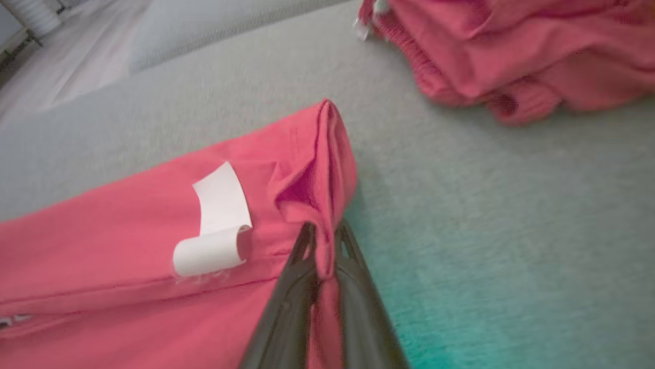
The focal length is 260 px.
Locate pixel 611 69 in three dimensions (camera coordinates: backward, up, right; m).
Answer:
(-0.119, 0.053, 0.130)

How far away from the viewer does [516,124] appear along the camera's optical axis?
140 mm

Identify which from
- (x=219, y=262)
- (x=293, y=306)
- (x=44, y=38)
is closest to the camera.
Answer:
(x=293, y=306)

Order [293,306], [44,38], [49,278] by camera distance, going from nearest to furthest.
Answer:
[293,306], [49,278], [44,38]

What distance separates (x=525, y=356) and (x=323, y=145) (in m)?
0.108

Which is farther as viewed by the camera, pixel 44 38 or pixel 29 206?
pixel 44 38

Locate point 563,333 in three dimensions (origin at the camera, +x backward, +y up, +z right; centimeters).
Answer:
(-9.0, -5.4, 8.6)

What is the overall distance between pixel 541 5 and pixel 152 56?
522 mm

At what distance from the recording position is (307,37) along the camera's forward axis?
24.7cm

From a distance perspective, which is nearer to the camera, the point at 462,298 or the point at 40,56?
the point at 462,298

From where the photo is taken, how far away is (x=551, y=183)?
0.122 m

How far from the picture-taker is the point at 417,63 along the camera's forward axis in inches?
6.36

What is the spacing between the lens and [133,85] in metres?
0.266

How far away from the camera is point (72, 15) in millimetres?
2468

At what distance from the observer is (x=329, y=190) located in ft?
0.327

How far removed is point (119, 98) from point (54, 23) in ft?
10.958

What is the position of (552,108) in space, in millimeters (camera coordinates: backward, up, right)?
(-127, 36, 108)

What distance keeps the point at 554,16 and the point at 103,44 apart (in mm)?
2314

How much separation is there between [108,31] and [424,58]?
245.8cm

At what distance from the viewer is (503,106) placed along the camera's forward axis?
0.460ft

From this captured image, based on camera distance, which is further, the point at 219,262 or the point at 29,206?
the point at 29,206

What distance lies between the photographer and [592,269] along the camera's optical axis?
0.099 meters

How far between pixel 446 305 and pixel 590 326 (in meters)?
0.051
